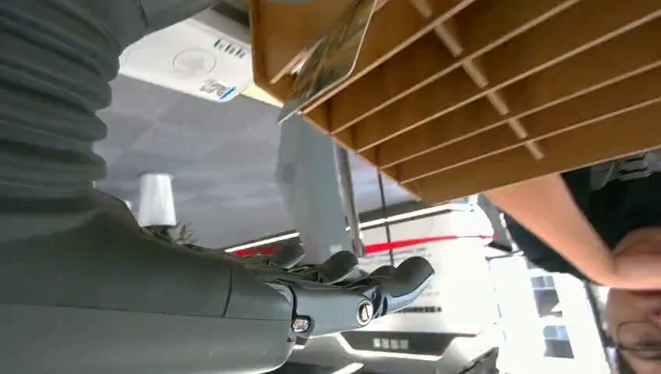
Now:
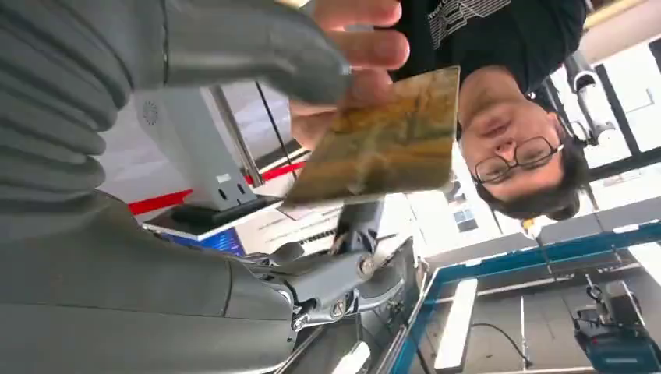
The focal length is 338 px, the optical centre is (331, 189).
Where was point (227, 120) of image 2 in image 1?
[346, 184]
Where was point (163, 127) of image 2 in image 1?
[296, 188]
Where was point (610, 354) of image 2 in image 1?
out of view
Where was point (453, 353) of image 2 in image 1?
out of view
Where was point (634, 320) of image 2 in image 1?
out of view
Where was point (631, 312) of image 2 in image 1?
out of view
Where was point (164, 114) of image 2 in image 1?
[300, 177]
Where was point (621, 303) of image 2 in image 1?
out of view
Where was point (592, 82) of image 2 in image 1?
out of view
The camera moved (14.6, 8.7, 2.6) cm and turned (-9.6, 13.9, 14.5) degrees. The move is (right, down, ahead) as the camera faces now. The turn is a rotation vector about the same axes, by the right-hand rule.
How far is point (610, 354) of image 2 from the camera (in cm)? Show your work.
In image 1: out of view, so can't triangulate
Depth by eye: about 160.5 cm
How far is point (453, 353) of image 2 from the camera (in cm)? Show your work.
In image 1: out of view, so can't triangulate
Depth by eye: about 272.3 cm
